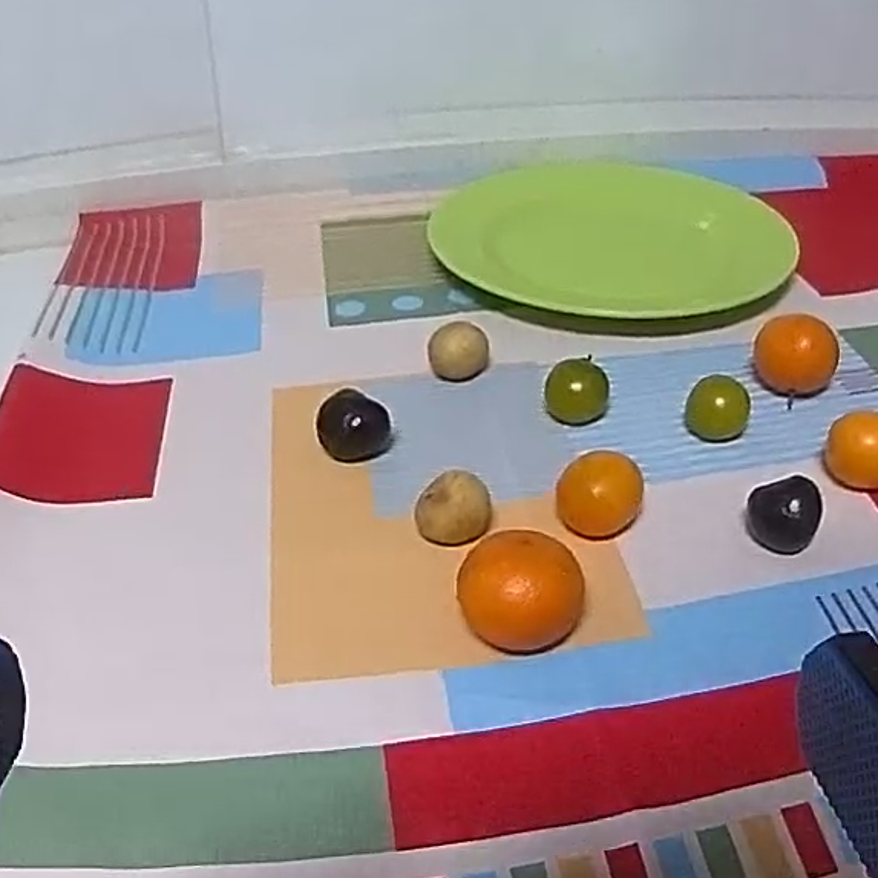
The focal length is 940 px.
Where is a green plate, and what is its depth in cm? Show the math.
Position in the image: (595, 239)
Opposite edges: (428, 229), (798, 252)
Size in the image = √((798 - 428)² + (252 - 229)²) = 371 px
Physical size ≈ 21.9 cm
Depth = focal length · physical size / size in the image = 940 · 21.9 / 371 = 55.5 cm
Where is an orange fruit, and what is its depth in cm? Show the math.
Position in the image: (518, 586)
Opposite edges: (457, 591), (584, 591)
Size in the image = 584 - 457 = 127 px
Physical size ≈ 4.1 cm
Depth = focal length · physical size / size in the image = 940 · 4.1 / 127 = 30.3 cm
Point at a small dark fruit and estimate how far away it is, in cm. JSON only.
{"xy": [783, 517], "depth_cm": 32.2}
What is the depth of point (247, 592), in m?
0.328
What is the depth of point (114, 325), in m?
0.505
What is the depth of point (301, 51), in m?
0.596
